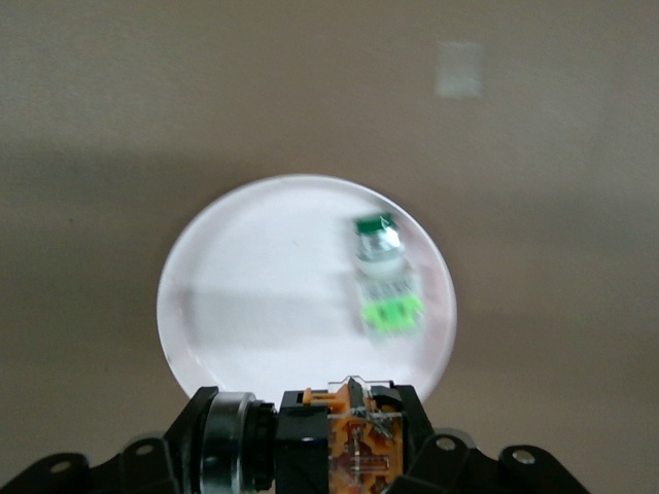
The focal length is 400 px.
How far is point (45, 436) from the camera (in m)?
0.285
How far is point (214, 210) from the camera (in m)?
0.233
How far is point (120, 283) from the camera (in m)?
0.257
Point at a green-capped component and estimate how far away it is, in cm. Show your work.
Location: (369, 225)
Opposite edges: (357, 228), (392, 220)
Size in the image = √((392 - 357)² + (228 - 220)²) = 36 px
Actual size ≈ 2.1 cm
Depth = focal length × actual size / size in the image = 400 × 2.1 / 36 = 23.3 cm
